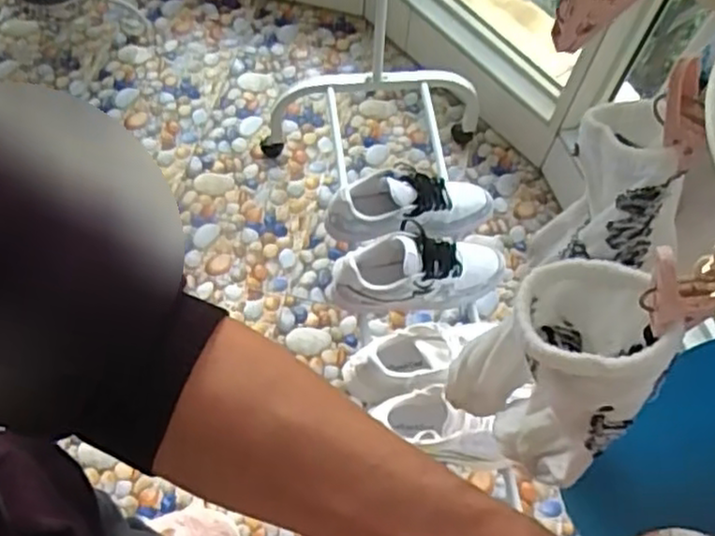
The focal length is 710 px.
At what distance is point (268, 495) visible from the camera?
325 mm

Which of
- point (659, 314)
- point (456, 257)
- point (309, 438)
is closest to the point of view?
point (659, 314)

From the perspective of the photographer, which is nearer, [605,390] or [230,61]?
[605,390]

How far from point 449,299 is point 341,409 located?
0.85 metres

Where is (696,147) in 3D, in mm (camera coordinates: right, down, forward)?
(126, -45, 264)

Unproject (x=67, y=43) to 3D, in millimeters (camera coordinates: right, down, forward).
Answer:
(-697, -539, 1711)

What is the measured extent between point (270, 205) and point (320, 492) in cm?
124.1

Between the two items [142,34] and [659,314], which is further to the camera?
[142,34]

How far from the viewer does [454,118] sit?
1.58 meters

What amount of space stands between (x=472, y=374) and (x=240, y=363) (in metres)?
0.19

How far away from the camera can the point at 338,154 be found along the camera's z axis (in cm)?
148.4

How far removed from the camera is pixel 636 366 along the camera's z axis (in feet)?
0.78

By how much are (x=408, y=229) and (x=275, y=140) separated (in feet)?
1.74

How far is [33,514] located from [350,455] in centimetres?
22.4

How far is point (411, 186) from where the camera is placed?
117.7 centimetres

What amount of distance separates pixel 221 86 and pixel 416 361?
2.903 ft

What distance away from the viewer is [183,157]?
5.133 feet

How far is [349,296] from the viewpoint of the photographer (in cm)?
112.5

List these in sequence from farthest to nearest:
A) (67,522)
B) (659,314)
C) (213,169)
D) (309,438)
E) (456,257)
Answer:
1. (213,169)
2. (456,257)
3. (67,522)
4. (309,438)
5. (659,314)

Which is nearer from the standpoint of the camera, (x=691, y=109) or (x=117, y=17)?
(x=691, y=109)

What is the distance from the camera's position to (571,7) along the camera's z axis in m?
0.28

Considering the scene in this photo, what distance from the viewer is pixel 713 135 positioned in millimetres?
194

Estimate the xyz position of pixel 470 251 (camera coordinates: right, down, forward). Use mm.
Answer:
(188, -27, 1181)
